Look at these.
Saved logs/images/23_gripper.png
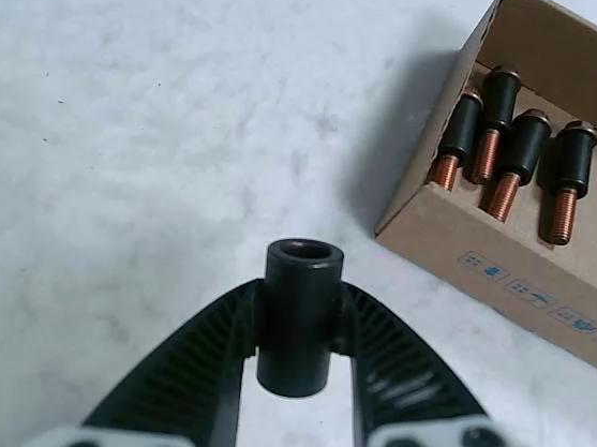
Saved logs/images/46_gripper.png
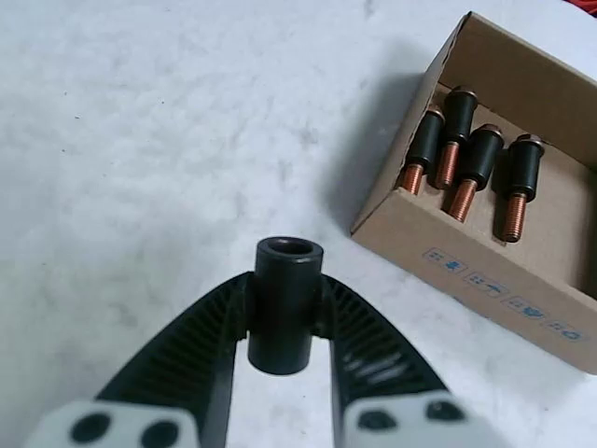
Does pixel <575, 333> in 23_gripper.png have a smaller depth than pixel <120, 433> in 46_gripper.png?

No

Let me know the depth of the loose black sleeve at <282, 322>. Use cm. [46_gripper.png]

12.3 centimeters

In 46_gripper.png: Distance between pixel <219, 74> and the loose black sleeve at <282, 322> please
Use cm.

18.6 centimeters

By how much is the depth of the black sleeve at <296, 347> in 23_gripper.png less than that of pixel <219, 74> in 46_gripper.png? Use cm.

13.6 centimeters

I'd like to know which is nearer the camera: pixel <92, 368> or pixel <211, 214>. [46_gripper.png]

Pixel <92, 368>

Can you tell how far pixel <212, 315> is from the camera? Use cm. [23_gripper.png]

11.7 centimeters

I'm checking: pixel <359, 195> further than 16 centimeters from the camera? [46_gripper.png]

Yes

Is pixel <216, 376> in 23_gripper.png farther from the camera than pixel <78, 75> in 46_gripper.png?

No

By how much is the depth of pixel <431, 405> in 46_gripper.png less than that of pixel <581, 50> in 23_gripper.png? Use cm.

16.0 centimeters

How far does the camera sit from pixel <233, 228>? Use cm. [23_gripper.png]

21.9 centimeters

